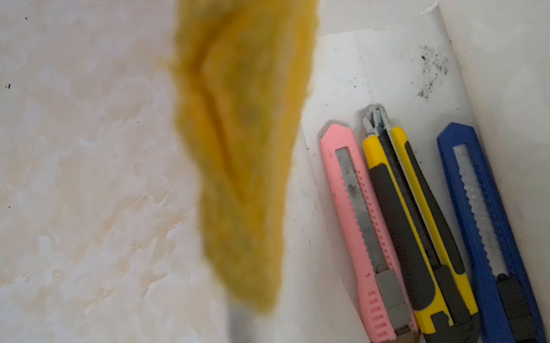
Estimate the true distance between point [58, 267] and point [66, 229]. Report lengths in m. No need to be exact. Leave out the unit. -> 0.03
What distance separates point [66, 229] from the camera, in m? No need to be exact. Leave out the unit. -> 0.30
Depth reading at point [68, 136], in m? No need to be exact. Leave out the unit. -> 0.30
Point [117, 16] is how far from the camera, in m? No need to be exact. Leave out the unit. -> 0.31
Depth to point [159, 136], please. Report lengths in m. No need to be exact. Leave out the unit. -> 0.29
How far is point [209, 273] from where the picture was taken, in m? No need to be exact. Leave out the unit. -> 0.28
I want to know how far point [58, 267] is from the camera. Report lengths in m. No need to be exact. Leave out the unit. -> 0.29
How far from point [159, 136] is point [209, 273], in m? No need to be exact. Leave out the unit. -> 0.11
